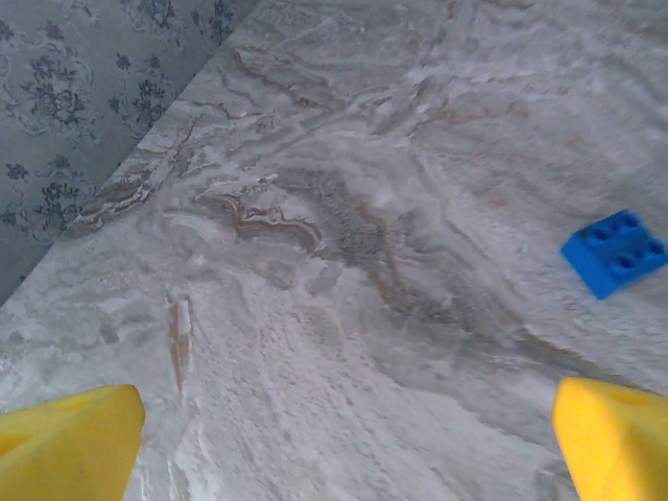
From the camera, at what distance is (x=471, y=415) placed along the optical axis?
18.5cm

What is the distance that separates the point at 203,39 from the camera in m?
0.372

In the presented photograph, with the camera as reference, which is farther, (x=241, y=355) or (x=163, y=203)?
(x=163, y=203)

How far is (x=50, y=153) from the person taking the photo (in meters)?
0.286

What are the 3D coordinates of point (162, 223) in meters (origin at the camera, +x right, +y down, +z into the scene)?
(-0.112, -0.017, 0.258)

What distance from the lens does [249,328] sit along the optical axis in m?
0.218

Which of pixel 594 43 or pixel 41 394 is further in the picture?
pixel 594 43

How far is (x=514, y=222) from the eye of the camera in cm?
22.7

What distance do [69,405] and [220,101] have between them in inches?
10.52

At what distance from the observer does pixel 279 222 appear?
24.7 cm

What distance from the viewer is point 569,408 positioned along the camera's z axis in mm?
88

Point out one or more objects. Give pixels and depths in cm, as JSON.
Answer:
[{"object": "blue block", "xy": [616, 253], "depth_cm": 19.1}]

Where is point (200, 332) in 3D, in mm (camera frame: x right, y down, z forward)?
(-74, 44, 220)

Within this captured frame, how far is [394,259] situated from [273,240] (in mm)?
71

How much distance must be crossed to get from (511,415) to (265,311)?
13.0 cm

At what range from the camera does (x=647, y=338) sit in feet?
0.625

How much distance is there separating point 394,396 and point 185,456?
0.103 m
